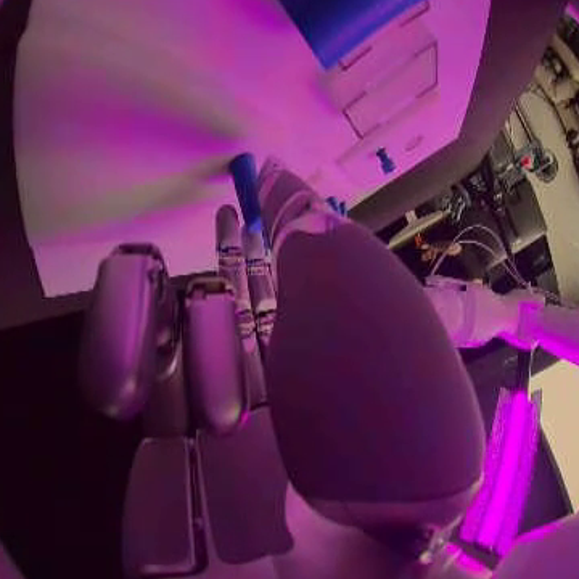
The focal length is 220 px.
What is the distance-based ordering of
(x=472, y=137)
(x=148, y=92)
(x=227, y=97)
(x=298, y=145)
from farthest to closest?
(x=472, y=137) → (x=298, y=145) → (x=227, y=97) → (x=148, y=92)

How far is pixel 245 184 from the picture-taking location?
0.405 feet

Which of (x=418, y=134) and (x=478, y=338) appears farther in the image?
(x=478, y=338)

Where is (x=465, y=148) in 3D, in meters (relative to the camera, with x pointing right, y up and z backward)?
(0.340, 0.218, -0.295)

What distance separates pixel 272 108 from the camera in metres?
0.114

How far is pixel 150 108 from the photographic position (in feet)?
0.253

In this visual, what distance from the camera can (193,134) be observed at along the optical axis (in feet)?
0.346

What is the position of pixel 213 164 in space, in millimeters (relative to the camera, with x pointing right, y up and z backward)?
(-54, 68, -135)

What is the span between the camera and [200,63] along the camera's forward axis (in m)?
0.071

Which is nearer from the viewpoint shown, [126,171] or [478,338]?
[126,171]

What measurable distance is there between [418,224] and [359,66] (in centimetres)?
166.7

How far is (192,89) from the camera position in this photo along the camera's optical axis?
81 mm

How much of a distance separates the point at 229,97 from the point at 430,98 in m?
0.176

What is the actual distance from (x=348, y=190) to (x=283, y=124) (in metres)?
0.164

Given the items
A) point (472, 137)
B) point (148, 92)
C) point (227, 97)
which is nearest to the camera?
point (148, 92)

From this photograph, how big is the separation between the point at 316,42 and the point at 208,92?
2.32 inches

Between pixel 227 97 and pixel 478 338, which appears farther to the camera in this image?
pixel 478 338

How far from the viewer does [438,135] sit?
0.699 ft

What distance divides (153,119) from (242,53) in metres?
0.051

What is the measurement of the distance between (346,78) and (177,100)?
90mm

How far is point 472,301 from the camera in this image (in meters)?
0.331

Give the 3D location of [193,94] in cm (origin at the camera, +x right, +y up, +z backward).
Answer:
(-4.9, 7.6, -8.3)

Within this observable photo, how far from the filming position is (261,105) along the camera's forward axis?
108mm
